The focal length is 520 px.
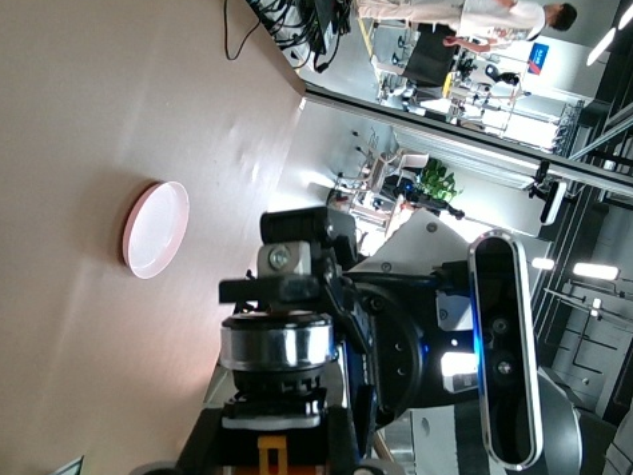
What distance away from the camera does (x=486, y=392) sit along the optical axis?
0.22m

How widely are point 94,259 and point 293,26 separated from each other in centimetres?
65.6

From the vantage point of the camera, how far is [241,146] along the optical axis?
1.12 metres

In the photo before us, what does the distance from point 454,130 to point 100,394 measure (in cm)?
97.4

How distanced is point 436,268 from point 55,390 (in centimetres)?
73.8

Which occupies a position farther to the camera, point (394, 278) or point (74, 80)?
point (74, 80)

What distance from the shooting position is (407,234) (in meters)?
0.29

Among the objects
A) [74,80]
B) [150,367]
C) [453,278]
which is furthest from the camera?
[150,367]

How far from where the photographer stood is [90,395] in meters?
0.89

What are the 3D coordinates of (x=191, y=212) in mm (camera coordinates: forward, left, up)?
(1007, 244, 48)

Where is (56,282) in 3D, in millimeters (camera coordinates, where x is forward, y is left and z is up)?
(705, 359, -62)

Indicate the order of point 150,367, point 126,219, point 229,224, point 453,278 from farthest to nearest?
point 229,224 → point 150,367 → point 126,219 → point 453,278

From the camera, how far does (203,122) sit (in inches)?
36.75

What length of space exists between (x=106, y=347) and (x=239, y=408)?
805mm

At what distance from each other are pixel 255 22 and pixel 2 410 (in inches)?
30.69

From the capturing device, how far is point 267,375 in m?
0.17

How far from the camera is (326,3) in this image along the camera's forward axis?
3.805 ft

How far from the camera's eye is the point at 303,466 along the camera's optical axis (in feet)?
0.53

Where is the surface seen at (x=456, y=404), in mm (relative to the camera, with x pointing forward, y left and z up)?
(248, -67, -80)

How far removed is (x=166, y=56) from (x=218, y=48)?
154 millimetres

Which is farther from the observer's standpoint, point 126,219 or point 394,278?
point 126,219

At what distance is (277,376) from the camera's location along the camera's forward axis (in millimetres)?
166

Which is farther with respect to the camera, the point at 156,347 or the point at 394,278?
the point at 156,347
